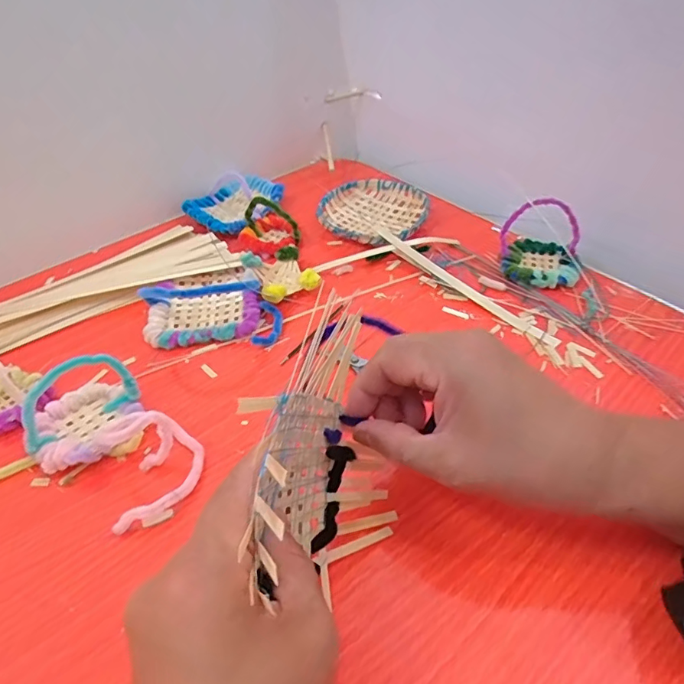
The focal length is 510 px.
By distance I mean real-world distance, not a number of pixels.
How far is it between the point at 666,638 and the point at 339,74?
0.630 m

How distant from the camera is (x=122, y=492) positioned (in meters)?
0.318

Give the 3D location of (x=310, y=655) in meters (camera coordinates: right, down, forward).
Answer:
(-0.011, 0.105, 0.169)

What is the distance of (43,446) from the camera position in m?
0.323

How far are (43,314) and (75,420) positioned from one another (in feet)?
0.451

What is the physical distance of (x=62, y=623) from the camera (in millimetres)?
261

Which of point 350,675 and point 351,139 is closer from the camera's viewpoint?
point 350,675

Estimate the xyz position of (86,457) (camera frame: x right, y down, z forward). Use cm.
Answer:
(-16.0, 7.2, 31.7)

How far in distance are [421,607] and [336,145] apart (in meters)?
0.548

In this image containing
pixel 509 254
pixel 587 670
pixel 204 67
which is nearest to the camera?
pixel 587 670

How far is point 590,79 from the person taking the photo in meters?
0.375

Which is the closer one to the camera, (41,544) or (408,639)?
(408,639)

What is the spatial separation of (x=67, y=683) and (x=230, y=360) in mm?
218

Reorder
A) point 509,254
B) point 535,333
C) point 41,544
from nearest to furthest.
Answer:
point 41,544
point 535,333
point 509,254

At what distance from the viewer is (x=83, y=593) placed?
10.70 inches

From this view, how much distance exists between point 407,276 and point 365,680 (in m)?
0.315

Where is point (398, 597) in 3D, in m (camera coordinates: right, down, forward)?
(0.029, 0.132, 0.263)

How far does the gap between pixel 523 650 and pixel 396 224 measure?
0.390m

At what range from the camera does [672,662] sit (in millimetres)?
236

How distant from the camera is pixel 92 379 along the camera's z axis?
373mm

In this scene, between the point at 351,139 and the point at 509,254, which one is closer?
the point at 509,254

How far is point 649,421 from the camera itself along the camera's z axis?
24.3 centimetres

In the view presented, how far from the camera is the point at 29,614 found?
0.871 feet
